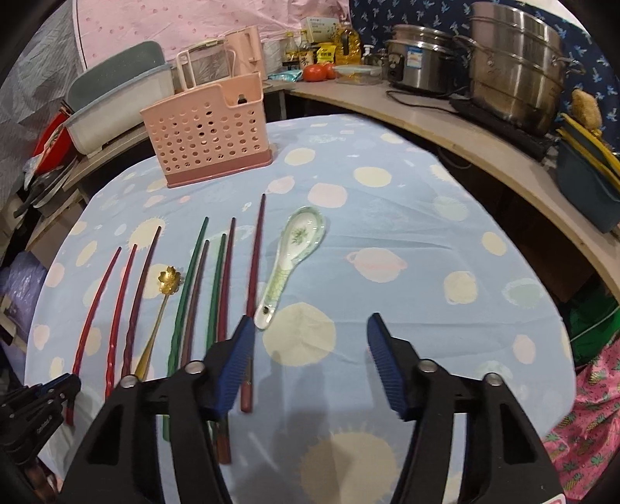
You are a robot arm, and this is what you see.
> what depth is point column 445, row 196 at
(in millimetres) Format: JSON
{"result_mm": 275}
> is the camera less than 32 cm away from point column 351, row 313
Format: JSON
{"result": true}
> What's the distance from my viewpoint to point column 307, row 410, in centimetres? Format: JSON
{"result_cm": 13.5}
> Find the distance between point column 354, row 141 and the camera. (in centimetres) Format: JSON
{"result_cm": 39.0}
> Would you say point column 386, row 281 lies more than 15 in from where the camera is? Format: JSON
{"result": false}
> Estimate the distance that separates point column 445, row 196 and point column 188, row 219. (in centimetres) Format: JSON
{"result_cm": 33.6}
